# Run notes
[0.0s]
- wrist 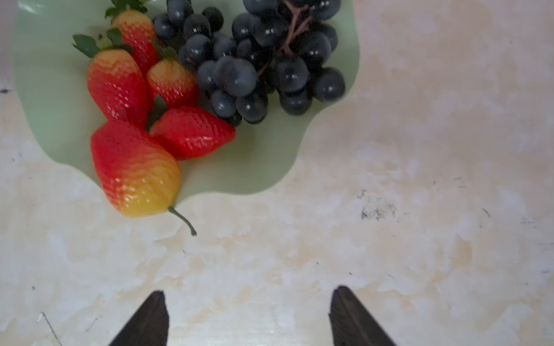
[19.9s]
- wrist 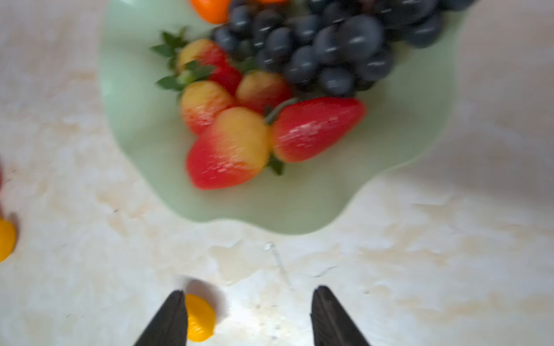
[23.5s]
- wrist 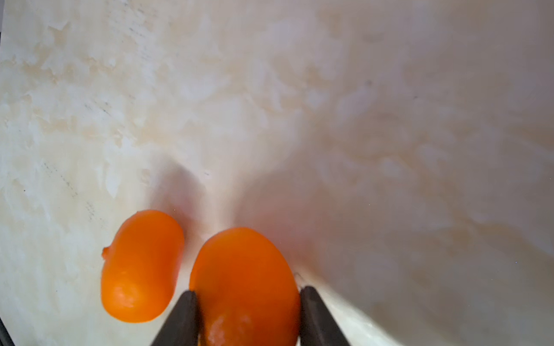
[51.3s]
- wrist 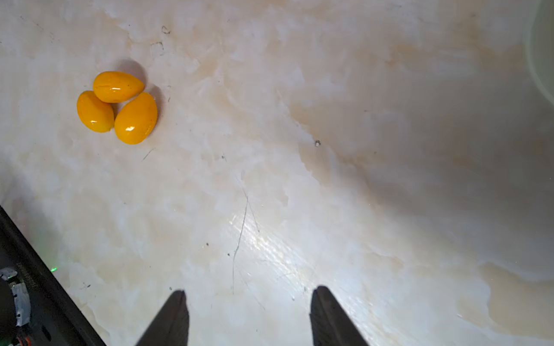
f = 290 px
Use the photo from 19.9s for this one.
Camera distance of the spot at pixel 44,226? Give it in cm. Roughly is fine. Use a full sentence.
The range from the camera to the spot at pixel 44,226 is 27 cm.
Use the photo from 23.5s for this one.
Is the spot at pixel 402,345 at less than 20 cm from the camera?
yes
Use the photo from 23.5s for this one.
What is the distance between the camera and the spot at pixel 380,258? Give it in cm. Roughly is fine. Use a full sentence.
The estimated depth of the spot at pixel 380,258 from the camera is 11 cm.
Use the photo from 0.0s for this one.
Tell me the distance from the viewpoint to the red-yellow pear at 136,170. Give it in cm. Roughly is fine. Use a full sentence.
Relative to the camera, the red-yellow pear at 136,170 sits at a depth of 15 cm.
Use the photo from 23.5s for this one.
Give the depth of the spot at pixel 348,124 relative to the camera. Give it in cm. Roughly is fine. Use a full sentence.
Looking through the camera, the spot at pixel 348,124 is about 10 cm away.
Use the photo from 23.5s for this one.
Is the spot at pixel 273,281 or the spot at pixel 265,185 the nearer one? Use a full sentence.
Of the spot at pixel 273,281 and the spot at pixel 265,185, the camera is closer to the spot at pixel 273,281.
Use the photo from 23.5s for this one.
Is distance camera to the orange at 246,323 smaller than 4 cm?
no
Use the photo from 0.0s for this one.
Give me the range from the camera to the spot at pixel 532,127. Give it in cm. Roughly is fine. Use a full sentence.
As far as I can tell, the spot at pixel 532,127 is 24 cm from the camera.
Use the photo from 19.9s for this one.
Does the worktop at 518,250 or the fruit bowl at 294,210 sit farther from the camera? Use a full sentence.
Of the worktop at 518,250 and the fruit bowl at 294,210, the one sitting further away is the worktop.
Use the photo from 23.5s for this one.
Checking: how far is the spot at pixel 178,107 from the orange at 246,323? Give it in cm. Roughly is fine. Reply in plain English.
Straight-line distance, the spot at pixel 178,107 to the orange at 246,323: 9 cm.
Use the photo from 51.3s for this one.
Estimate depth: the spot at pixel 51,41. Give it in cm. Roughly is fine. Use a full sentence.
The spot at pixel 51,41 is at a depth of 25 cm.
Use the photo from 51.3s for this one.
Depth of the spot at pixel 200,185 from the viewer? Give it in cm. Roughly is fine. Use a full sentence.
The spot at pixel 200,185 appears at a camera distance of 21 cm.
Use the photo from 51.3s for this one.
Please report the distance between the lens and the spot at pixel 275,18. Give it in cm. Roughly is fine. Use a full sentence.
From where the picture was taken, the spot at pixel 275,18 is about 18 cm away.
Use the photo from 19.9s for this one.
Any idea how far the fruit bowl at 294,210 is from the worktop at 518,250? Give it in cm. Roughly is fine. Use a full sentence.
A straight line from the fruit bowl at 294,210 to the worktop at 518,250 would be 14 cm long.
